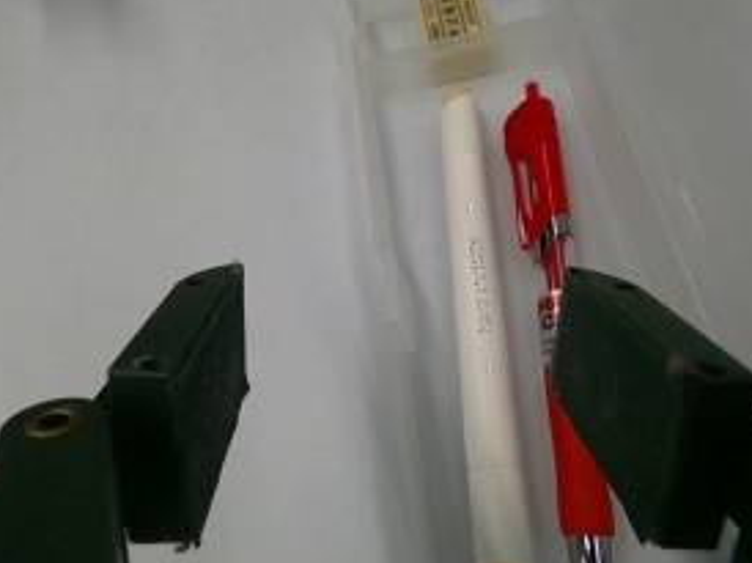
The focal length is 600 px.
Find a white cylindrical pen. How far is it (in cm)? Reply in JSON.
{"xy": [481, 306], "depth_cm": 15.6}
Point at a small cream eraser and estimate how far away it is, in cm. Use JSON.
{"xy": [448, 17], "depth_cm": 20.7}
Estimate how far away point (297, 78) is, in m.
0.230
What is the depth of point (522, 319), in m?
0.164
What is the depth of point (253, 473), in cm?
16.3
